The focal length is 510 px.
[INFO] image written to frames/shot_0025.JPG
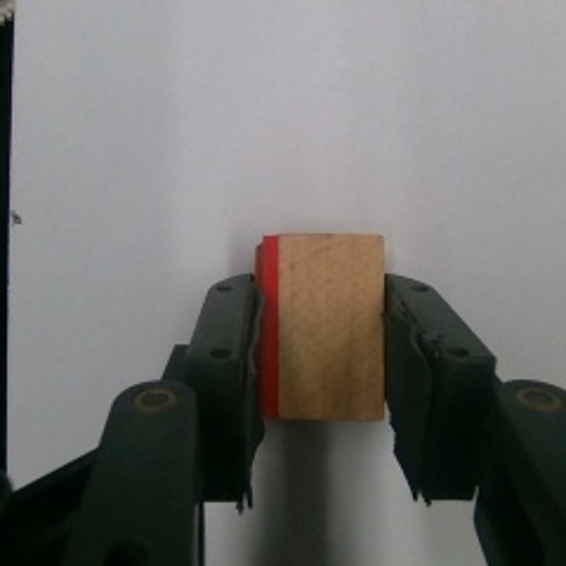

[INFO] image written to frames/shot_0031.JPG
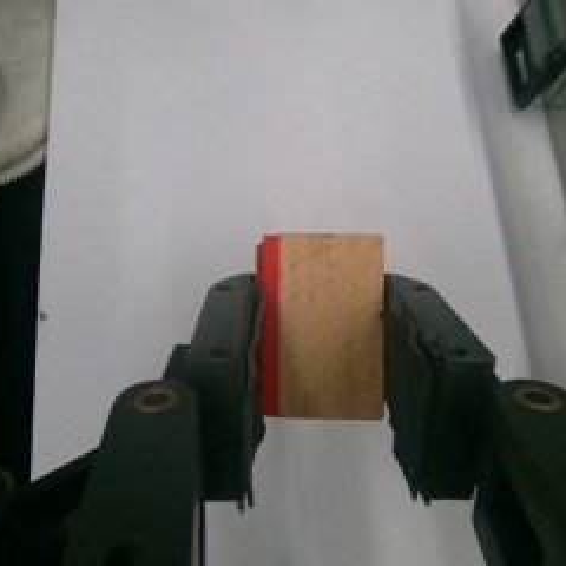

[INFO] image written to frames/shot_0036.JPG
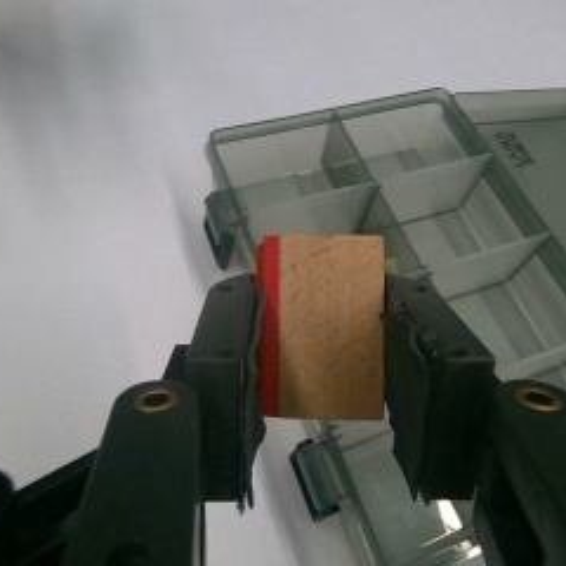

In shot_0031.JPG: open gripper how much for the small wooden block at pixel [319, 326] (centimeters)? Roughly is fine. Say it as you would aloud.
Two centimetres
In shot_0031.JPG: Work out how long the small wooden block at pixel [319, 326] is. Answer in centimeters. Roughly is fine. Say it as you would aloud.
Three centimetres
